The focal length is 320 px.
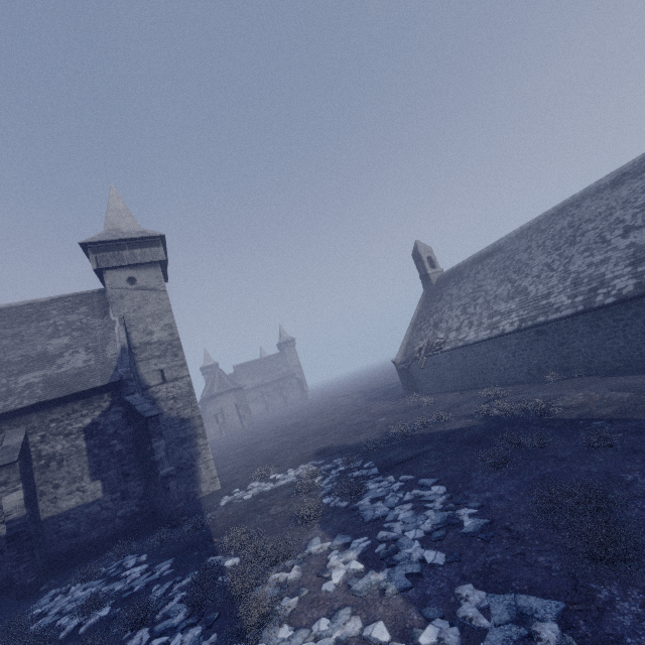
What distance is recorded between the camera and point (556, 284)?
16562 mm

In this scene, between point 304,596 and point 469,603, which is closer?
point 469,603

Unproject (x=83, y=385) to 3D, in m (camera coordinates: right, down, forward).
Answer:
(-10.87, 2.86, 14.64)

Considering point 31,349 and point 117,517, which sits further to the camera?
point 31,349

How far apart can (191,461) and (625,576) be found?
17979 mm

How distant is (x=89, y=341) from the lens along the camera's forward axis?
16.8 metres

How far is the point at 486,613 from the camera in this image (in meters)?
4.61

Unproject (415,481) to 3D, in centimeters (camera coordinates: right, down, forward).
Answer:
(286, 487, 989)

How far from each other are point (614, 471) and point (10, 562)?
19038 millimetres

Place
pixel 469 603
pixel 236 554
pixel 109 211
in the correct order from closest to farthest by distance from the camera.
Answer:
pixel 469 603, pixel 236 554, pixel 109 211

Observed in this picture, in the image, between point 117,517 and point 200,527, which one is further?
point 117,517

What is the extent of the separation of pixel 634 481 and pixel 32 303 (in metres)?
25.6

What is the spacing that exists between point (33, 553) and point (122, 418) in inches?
211

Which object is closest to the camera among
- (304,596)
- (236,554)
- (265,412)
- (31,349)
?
(304,596)

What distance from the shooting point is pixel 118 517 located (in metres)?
14.1

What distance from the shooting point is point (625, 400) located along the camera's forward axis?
10.4 m

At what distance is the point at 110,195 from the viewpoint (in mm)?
21094

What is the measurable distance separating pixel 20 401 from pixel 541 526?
18600 millimetres

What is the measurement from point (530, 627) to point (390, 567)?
2708 mm

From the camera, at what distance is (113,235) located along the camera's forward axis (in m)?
19.1

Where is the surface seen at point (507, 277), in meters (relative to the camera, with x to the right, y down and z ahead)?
(11.76, -2.85, 20.52)

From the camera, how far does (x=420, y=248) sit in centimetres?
3042

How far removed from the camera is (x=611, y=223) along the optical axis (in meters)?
15.8
